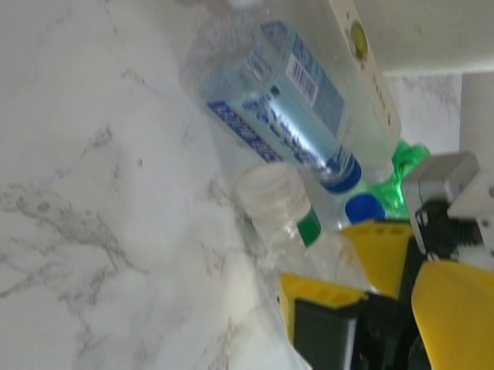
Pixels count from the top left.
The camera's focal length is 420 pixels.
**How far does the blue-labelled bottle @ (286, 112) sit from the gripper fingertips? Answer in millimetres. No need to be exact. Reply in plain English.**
Approximately 153 mm.

